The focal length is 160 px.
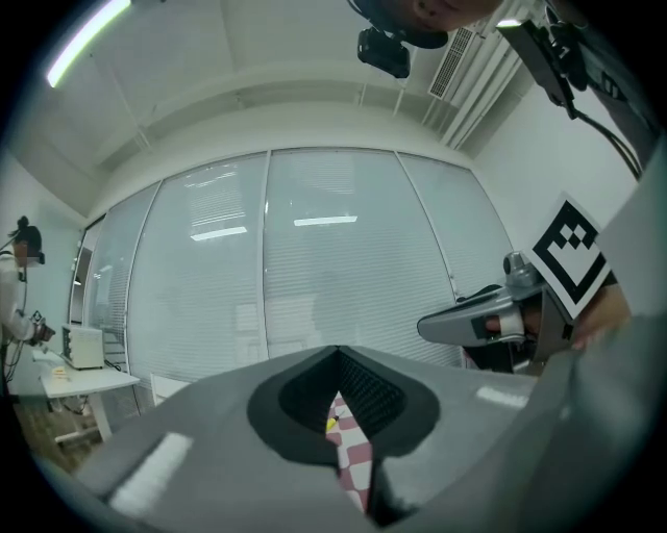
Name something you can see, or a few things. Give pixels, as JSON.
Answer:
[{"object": "screwdriver", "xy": [334, 421]}]

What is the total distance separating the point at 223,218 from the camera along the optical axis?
79.9 centimetres

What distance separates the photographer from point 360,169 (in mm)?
1027

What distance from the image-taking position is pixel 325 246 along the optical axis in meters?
0.81

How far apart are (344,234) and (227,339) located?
0.79 m

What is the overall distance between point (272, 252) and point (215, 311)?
41.6 cm

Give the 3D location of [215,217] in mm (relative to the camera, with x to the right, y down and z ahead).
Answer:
(-735, -309, 795)

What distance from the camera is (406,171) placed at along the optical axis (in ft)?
3.54

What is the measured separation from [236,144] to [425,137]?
6.522 ft

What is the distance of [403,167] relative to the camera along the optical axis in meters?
1.09

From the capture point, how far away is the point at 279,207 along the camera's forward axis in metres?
0.86

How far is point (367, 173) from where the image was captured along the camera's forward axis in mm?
1019

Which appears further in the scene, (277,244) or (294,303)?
(277,244)

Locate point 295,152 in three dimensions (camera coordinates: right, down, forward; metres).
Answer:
(-0.311, -0.888, 1.030)

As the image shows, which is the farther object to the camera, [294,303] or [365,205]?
[365,205]

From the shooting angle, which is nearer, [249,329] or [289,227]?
[249,329]

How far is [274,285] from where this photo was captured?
72.2 cm

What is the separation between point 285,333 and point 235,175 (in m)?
1.10
